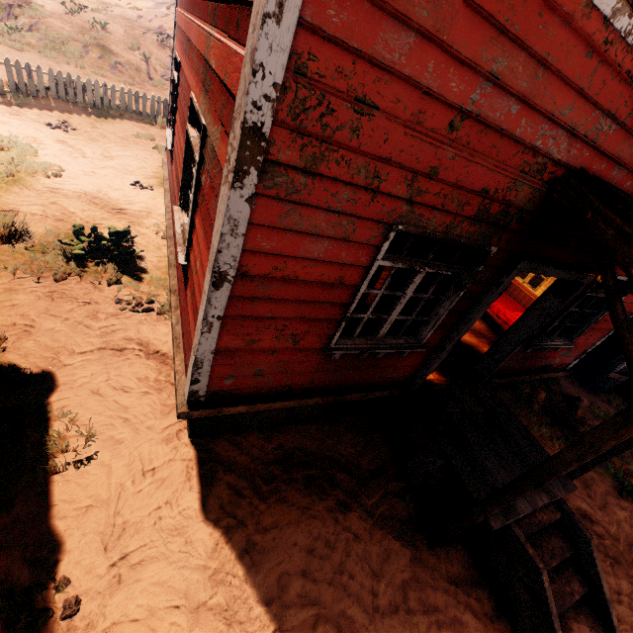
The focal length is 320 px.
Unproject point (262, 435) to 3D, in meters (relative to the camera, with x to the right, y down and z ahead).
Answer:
(-0.74, 1.65, 4.37)

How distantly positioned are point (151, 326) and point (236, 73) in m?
4.23

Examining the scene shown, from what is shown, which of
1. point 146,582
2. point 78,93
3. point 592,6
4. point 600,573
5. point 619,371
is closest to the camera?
point 592,6

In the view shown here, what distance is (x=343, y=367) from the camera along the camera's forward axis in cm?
388

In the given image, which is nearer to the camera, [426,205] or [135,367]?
[426,205]

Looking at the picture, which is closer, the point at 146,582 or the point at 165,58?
the point at 146,582

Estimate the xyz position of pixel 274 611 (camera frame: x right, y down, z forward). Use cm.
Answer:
(-40, 283, 304)

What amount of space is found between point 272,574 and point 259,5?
4512mm

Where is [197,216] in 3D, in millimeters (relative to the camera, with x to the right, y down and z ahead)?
(-1189, -1002, 3158)

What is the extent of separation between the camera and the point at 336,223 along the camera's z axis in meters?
2.42

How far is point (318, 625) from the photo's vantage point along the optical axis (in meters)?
3.08

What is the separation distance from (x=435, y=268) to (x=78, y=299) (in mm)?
5287

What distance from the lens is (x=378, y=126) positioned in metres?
2.02

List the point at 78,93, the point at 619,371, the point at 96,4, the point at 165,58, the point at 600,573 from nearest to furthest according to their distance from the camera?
the point at 600,573
the point at 619,371
the point at 78,93
the point at 165,58
the point at 96,4

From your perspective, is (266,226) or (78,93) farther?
(78,93)

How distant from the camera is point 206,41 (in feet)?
9.77

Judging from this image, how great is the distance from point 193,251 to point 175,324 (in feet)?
3.79

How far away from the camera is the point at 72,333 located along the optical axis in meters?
4.52

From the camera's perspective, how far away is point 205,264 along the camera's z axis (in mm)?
2648

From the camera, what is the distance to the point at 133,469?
139 inches

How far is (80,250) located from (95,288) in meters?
0.85

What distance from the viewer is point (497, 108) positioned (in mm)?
2230

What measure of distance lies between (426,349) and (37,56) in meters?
19.7
